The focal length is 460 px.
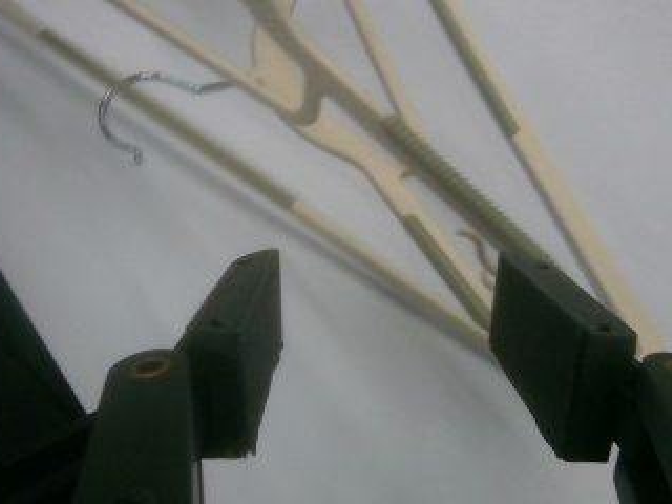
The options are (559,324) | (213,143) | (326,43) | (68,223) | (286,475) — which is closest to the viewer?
(559,324)

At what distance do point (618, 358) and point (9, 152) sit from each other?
0.843ft

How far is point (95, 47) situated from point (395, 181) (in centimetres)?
17.5

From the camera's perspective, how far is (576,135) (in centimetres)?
24.9

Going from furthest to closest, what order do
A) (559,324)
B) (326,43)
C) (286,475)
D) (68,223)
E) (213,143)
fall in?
(326,43) → (213,143) → (68,223) → (286,475) → (559,324)

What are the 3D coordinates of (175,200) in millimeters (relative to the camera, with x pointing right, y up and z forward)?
(-76, 24, 217)

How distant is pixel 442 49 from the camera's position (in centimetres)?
26.3

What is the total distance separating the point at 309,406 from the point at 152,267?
0.092 metres

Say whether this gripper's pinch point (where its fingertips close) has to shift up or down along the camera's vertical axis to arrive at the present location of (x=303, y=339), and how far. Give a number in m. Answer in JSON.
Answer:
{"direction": "down", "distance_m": 0.031}

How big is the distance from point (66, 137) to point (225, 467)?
0.564 feet

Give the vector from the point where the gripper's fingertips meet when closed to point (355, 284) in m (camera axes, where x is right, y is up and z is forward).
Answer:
(-0.002, -0.008, 0.097)

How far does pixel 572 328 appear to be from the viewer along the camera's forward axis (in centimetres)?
7.3

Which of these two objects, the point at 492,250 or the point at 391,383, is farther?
the point at 492,250

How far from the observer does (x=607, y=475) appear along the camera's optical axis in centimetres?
18.7

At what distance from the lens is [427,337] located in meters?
0.203

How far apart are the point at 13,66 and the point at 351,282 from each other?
8.11 inches

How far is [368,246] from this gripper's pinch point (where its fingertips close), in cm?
10.4

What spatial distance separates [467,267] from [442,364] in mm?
47

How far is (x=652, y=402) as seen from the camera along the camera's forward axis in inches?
2.48

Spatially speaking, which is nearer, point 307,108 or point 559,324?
point 559,324

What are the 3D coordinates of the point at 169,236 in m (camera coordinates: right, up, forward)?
(-0.076, 0.007, 0.210)

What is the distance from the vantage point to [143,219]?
0.697 feet

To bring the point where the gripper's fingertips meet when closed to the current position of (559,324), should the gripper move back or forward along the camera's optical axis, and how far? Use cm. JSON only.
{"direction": "back", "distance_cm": 3.5}

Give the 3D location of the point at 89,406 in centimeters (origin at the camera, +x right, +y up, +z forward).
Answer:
(-9.8, -6.1, 18.2)

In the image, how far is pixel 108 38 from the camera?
0.247m

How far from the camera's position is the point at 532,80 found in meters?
0.260

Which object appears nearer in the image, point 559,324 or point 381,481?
point 559,324
